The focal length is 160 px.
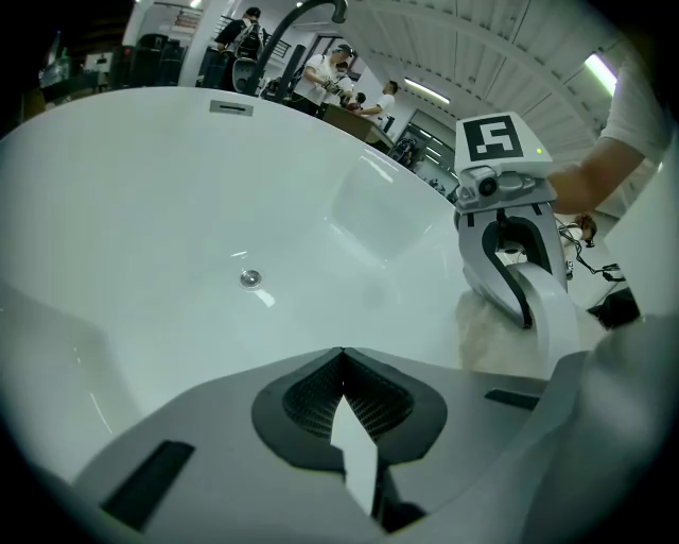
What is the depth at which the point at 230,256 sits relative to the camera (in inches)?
18.76

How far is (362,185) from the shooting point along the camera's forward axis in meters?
0.762

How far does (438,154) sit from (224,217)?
6.219 meters

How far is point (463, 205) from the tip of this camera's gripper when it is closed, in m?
0.172

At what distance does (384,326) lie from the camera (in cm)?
59.8

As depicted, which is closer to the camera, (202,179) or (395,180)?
(202,179)

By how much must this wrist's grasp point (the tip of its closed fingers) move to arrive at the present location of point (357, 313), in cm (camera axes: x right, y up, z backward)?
(5.5, -10.1, -47.5)

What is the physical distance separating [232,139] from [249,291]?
42.1cm

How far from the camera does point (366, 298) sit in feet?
2.160

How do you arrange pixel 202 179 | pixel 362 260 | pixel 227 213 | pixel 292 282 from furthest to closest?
pixel 362 260 > pixel 292 282 > pixel 227 213 > pixel 202 179

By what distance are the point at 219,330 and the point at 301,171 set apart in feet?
1.925

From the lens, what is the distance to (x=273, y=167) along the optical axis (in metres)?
0.431

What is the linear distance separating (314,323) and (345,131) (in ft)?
4.767

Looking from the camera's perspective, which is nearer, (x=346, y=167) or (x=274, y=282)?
(x=274, y=282)

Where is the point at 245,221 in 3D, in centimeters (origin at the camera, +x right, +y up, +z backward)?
(-30.9, 16.8, -46.9)

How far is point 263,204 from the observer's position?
1.604ft

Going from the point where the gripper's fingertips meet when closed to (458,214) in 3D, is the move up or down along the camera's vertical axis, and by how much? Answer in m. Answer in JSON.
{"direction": "up", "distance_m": 0.120}

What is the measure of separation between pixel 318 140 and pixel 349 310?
0.649m

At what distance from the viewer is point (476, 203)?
0.121m

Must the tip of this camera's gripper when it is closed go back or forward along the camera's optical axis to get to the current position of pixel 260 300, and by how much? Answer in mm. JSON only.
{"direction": "forward", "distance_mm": 345}

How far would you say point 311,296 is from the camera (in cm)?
54.6

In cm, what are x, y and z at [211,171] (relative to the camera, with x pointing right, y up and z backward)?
(-31.4, 24.8, -29.2)

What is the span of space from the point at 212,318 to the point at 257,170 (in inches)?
17.14

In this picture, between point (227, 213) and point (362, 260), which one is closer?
point (227, 213)

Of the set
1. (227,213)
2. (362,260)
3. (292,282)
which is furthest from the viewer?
(362,260)

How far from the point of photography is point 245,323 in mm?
393

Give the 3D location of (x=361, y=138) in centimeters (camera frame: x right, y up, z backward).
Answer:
(17.1, 108.9, -107.6)
